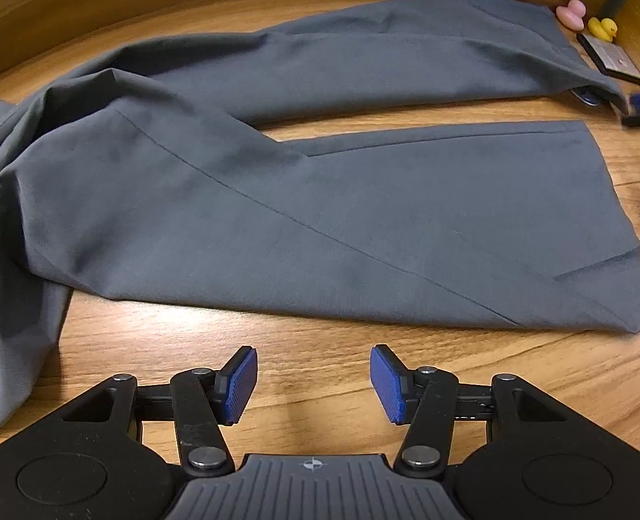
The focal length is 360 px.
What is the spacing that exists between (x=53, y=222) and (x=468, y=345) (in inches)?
11.12

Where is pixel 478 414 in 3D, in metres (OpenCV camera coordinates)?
(0.044, 0.043, 0.088)

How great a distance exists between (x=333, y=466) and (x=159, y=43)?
30.3 cm

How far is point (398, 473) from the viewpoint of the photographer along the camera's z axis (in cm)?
5.9

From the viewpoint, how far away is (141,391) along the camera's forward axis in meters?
0.092

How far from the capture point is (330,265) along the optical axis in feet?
0.699

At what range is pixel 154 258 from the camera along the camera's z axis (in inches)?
8.27

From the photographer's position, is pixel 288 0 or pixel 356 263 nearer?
pixel 356 263

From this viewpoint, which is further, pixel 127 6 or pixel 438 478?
pixel 127 6

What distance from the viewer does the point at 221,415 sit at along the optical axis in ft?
0.312

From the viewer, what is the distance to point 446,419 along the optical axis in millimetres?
74

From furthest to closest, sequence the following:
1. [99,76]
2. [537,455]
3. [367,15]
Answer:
[367,15] → [99,76] → [537,455]

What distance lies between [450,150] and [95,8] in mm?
399

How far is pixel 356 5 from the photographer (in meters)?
0.296

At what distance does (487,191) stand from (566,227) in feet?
0.238

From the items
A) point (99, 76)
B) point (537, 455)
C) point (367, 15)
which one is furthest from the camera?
point (367, 15)

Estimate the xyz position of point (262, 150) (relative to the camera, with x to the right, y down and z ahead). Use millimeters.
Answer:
(-38, -74, 236)

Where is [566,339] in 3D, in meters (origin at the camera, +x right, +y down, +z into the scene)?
(0.174, 0.054, 0.208)

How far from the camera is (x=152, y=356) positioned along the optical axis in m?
0.194

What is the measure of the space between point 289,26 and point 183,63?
10.0cm

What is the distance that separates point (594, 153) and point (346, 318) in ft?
0.925

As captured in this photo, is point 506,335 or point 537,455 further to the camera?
point 506,335

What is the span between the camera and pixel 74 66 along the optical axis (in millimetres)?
263
